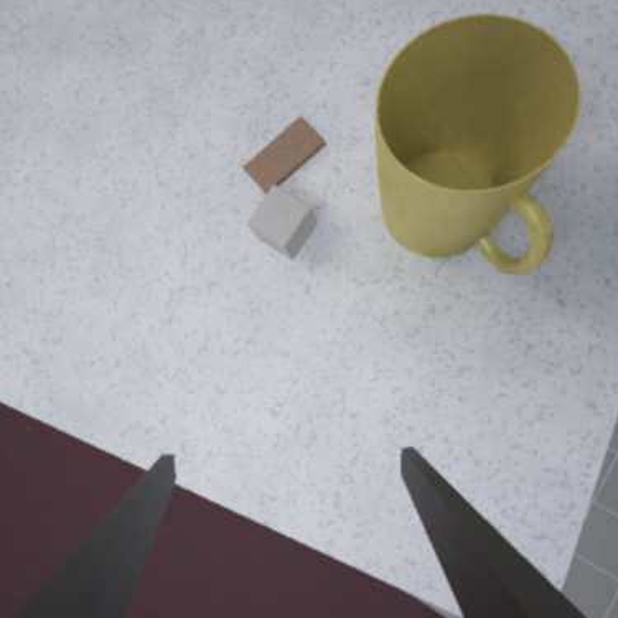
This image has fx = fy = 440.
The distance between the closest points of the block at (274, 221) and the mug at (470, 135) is 4 cm.
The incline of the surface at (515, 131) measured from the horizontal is 87°.
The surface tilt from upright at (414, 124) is 4°.
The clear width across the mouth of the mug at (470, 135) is 9 cm.
